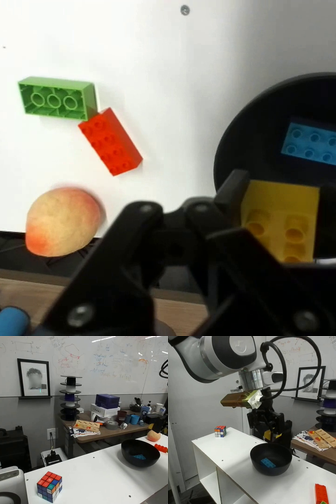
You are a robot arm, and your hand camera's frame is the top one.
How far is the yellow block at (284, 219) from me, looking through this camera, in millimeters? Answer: Estimated at 144 millimeters.
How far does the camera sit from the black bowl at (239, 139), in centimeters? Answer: It's 30.4 centimeters away.
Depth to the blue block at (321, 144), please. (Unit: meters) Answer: Somewhere near 0.296 meters.
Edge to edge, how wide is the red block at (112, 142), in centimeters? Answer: About 3.6 centimeters across.
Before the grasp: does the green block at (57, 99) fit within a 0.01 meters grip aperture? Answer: Nope
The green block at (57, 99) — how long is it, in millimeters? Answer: About 71 millimeters, I think.
